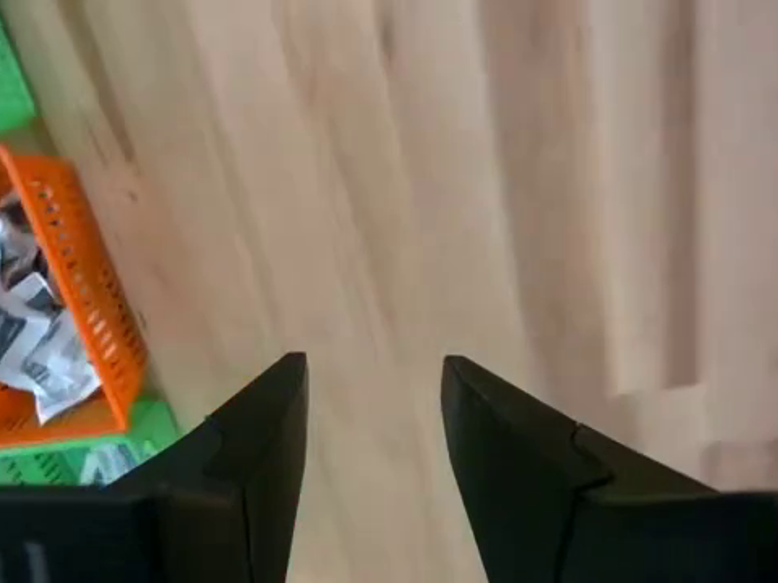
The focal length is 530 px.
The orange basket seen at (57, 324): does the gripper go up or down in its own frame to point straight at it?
Down.
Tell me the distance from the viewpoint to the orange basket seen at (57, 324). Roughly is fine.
11 inches.
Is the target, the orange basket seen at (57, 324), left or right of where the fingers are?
Left.
